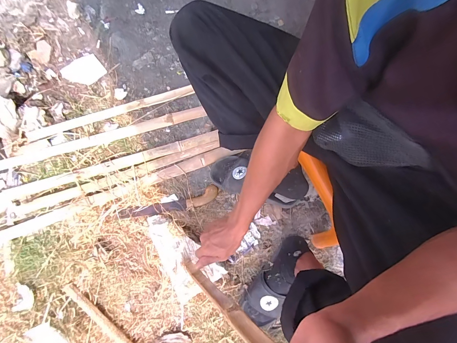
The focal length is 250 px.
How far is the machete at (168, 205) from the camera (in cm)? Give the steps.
Edges: (118, 217), (218, 189)
True size ≈ 28.8 cm
Size in pixels = sqrt((218 - 118)^2 + (217 - 189)^2) = 104 px
Depth = focal length * true size / size in pixels = 250 * 28.8 / 104 = 69.2 cm
